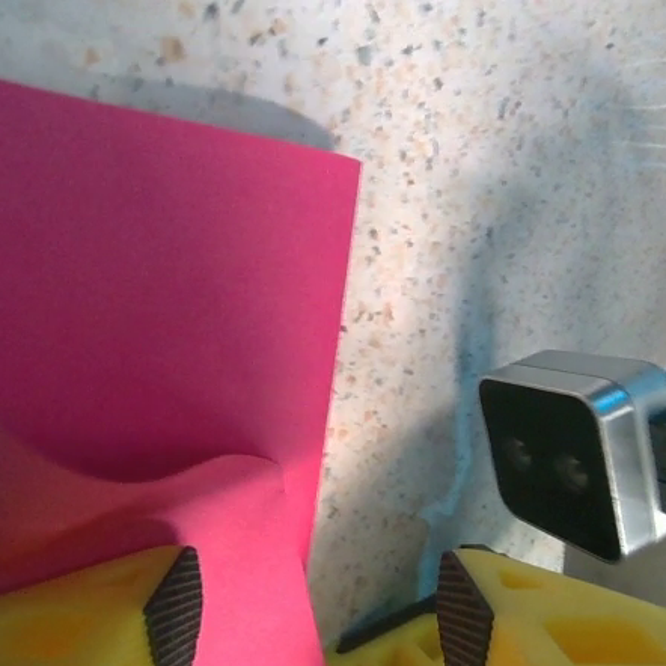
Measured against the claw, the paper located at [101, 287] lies left.
